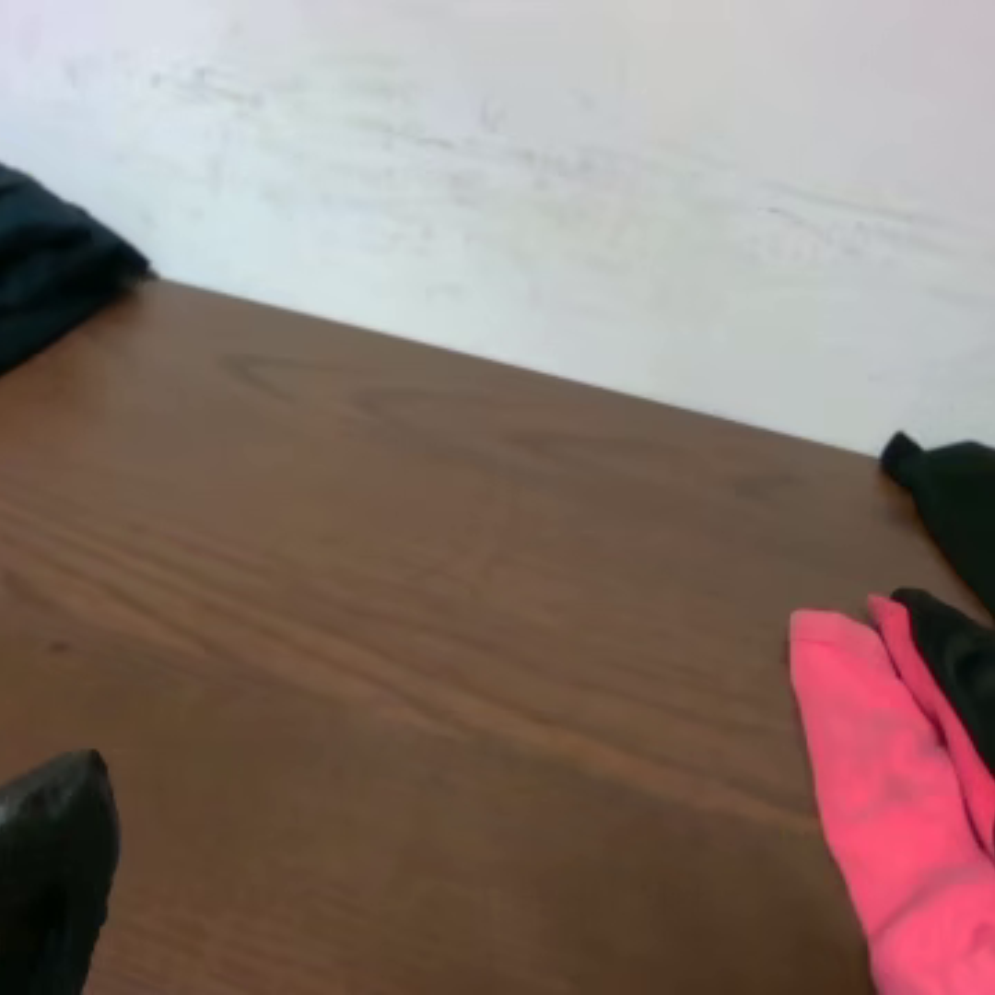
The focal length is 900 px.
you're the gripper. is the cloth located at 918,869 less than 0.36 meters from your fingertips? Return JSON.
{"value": true}

